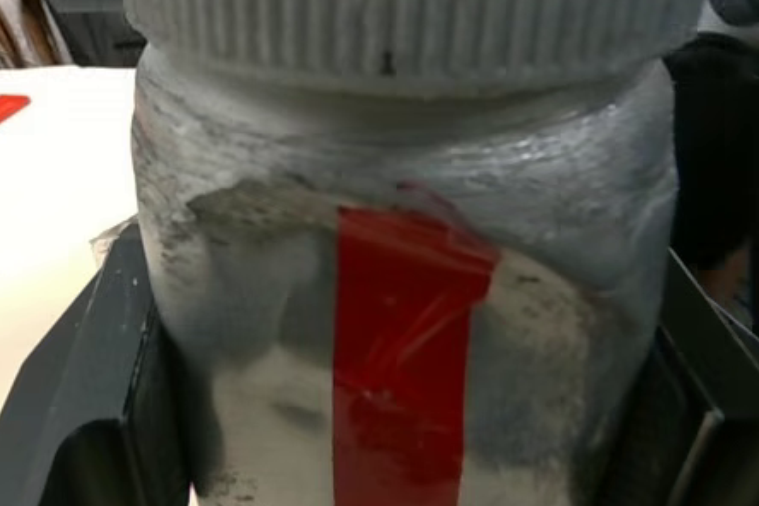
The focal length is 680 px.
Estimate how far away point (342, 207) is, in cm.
5.3
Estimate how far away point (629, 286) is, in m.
0.06
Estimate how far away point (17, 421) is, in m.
0.06
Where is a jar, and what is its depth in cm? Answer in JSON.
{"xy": [402, 127], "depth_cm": 5.2}
